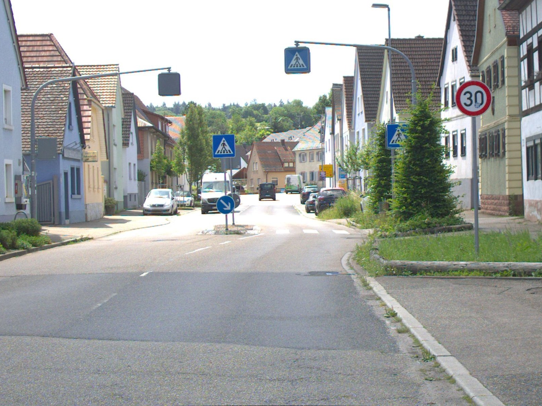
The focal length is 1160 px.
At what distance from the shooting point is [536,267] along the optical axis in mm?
17242

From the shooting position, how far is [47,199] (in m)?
42.1

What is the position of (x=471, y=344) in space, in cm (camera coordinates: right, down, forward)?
(189, 133, 1094)

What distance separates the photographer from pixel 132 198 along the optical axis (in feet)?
262

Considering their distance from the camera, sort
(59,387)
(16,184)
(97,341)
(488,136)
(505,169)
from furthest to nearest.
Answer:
(488,136)
(505,169)
(16,184)
(97,341)
(59,387)

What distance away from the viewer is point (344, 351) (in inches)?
427

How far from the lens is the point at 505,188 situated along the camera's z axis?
1778 inches

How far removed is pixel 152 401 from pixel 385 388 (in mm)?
1840

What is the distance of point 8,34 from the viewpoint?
128 ft

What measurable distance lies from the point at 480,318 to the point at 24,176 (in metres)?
29.9

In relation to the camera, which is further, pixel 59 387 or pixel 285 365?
pixel 285 365

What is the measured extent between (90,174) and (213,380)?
44986 millimetres

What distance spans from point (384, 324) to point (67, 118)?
124ft

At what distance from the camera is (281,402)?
819cm

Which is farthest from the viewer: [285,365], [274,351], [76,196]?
[76,196]

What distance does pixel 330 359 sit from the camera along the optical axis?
10.4 m

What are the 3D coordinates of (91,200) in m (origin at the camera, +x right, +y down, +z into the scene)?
(-8.20, -0.12, 53.13)

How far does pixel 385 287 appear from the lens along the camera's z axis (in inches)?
677

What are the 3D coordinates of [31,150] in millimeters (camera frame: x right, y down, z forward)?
(-8607, -1863, 41641)

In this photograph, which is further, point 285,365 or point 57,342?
point 57,342

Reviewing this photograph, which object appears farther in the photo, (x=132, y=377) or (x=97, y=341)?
(x=97, y=341)

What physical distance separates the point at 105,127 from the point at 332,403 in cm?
5393

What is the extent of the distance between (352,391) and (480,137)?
151ft
